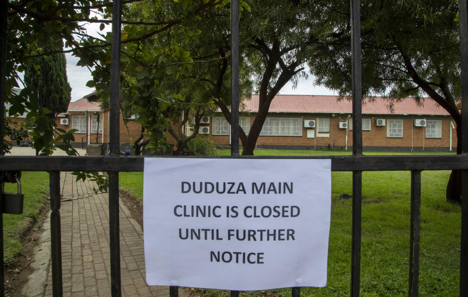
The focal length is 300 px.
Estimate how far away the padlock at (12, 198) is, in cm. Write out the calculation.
Edges: (15, 176), (15, 214)
Real span ≈ 15.8 cm
Span in pixels = 214 − 176 = 38 px
Depth = focal length × real span ÷ span in pixels = 300 × 15.8 ÷ 38 = 124.7 cm
